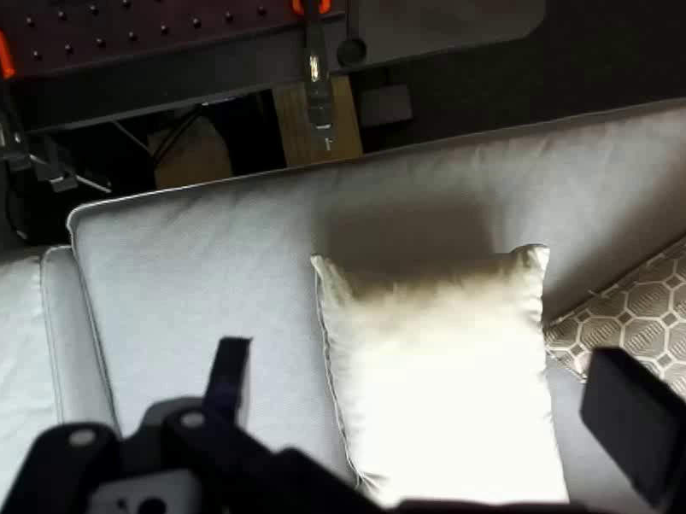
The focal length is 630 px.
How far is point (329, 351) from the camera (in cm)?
74.2
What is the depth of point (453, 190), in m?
0.81
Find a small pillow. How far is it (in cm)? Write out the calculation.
Position in the image: (446, 376)
Edges: (329, 386), (546, 370)
Apparent size = √((546 - 329)² + (386 - 370)²) = 218 px
True size ≈ 24.7 cm
Distance = focal length × true size / apparent size = 630 × 24.7 / 218 = 71.4 cm
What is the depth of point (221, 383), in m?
0.13
